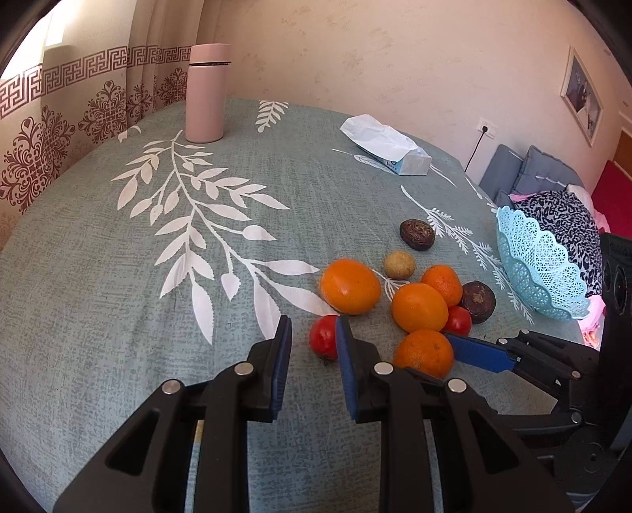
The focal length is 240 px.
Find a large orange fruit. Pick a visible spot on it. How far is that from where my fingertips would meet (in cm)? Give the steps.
Where the fingertips would meet: pixel (312, 323), depth ≈ 13.1 cm
Large orange fruit: pixel (350, 285), depth ≈ 15.3 cm
Ahead = object depth - fingertip depth = 15.3 - 13.1 = 2.2 cm
Right of the fingertips ≈ 2.4 cm
Down from the fingertips ≈ -1.9 cm
Straight-line distance = √(ahead² + right² + down²) = √(2.2² + 2.4² + (-1.9)²) = 3.8 cm
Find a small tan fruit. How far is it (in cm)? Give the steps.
Location: (400, 266)
Opposite edges: (396, 279), (402, 251)
Size in pixels = √((402 - 396)² + (279 - 251)²) = 29 px
Real size ≈ 2.4 cm
Depth = focal length × real size / size in pixels = 240 × 2.4 / 29 = 19.9 cm
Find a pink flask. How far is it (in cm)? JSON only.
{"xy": [207, 82], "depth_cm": 25.0}
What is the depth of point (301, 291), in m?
0.173
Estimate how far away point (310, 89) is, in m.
0.885
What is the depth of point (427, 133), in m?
1.075
